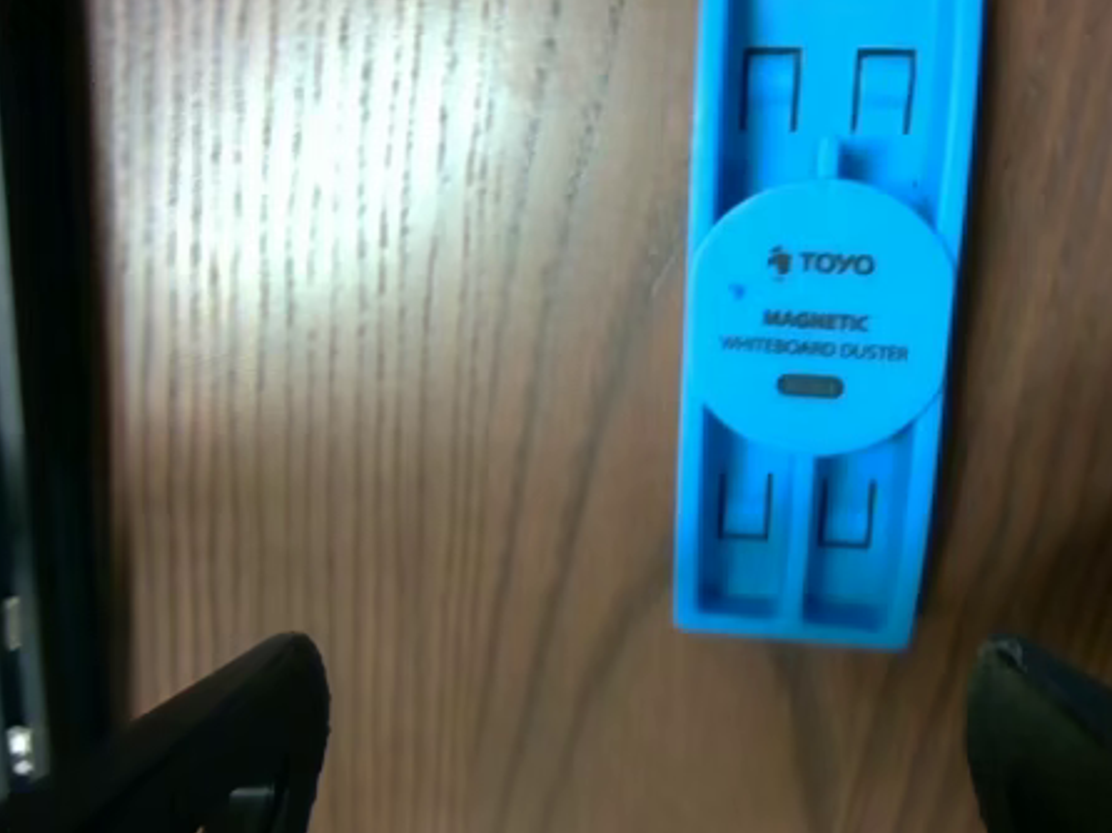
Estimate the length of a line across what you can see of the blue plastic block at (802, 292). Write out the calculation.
Physical span ≈ 5.0 cm
Edges: (688, 285), (954, 303)
Span in the image = sqrt((954 - 688)^2 + (303 - 285)^2) = 267 px
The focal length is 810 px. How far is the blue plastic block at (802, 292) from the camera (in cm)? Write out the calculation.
Depth = focal length * physical span / span in the image = 810 * 5.0 / 267 = 15.2 cm
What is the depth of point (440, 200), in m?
0.186
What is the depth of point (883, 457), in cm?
16.8
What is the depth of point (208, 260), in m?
0.197
